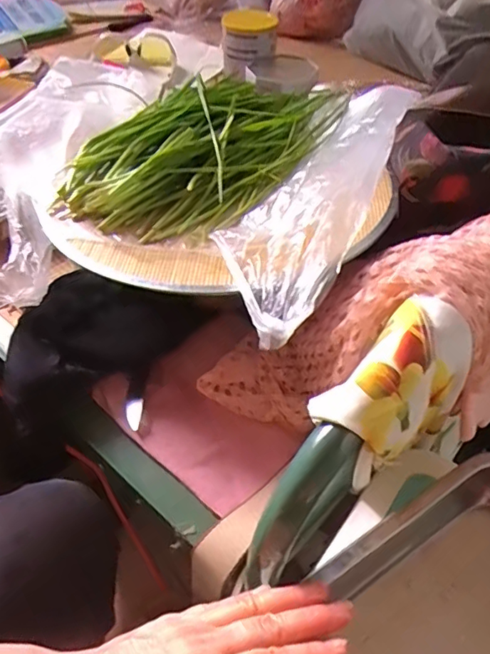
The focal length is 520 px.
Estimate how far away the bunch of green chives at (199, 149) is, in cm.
55.1
